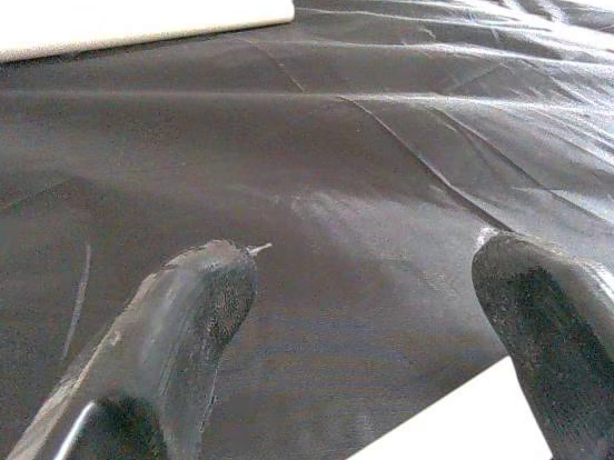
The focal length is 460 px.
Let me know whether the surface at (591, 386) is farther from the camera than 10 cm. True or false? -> false
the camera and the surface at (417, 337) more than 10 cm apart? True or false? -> true
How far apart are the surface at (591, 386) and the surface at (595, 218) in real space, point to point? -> I get 29.0 cm.
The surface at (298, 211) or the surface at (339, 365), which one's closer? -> That's the surface at (339, 365).
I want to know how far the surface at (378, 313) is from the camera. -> It's 22.7 cm away.
